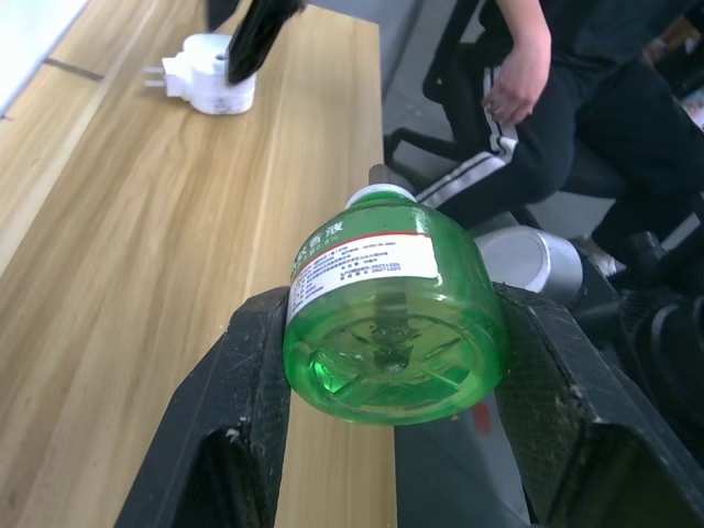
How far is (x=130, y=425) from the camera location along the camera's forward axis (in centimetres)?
22.3

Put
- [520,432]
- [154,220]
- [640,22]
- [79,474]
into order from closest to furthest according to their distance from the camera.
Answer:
[520,432] < [79,474] < [154,220] < [640,22]

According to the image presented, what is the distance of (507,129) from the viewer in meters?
0.834

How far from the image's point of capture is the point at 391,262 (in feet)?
0.249

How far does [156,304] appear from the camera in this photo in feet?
0.863

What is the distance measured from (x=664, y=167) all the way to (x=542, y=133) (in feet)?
1.045

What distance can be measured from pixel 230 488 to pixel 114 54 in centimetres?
43.2

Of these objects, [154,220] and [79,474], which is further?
[154,220]

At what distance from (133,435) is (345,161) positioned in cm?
26.3

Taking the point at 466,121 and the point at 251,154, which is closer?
the point at 251,154

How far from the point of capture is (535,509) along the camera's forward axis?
0.072 m

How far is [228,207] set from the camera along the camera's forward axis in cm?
31.9

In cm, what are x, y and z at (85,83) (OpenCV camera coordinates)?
(-21.9, -14.6, 35.2)

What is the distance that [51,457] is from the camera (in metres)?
0.208

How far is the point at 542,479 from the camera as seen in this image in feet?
0.223

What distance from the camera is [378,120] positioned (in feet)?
1.411

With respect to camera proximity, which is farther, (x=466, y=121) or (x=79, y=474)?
(x=466, y=121)

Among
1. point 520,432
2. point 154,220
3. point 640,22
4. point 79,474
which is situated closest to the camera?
point 520,432

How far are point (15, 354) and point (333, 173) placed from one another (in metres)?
0.250

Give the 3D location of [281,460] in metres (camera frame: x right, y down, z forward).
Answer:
(-0.012, 0.035, 0.075)

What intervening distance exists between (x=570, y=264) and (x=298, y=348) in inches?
13.34

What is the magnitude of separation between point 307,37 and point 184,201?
0.278 m

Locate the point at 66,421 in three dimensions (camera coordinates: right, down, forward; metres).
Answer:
(-0.145, 0.082, 0.217)
